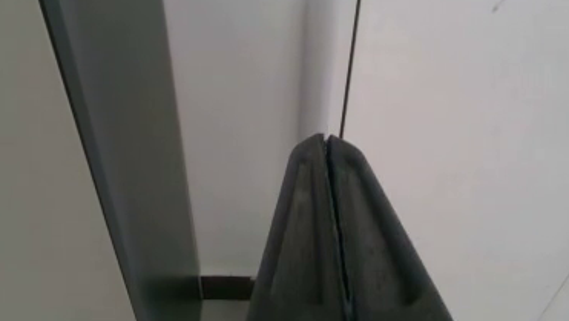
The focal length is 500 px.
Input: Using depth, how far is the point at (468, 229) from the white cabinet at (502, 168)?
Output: around 6.7 cm
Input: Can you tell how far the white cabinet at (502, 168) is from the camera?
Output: around 38.9 cm
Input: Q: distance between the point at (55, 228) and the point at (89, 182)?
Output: around 6.2 cm
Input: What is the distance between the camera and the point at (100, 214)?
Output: around 40.8 cm
